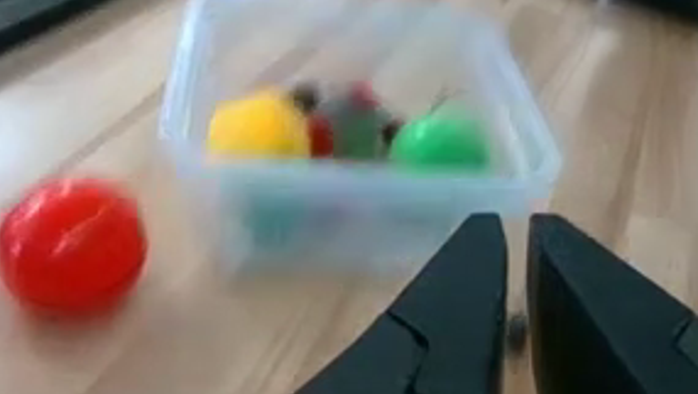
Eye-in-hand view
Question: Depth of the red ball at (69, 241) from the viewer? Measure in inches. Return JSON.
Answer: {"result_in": 11.8}

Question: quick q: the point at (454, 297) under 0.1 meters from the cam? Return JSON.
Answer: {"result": true}

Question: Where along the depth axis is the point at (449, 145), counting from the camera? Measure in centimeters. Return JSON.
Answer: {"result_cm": 36.9}

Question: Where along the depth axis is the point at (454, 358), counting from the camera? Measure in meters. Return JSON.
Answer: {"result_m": 0.066}

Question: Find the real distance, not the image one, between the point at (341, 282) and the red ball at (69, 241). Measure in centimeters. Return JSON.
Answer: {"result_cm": 11.0}

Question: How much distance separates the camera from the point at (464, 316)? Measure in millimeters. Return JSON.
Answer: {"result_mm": 74}

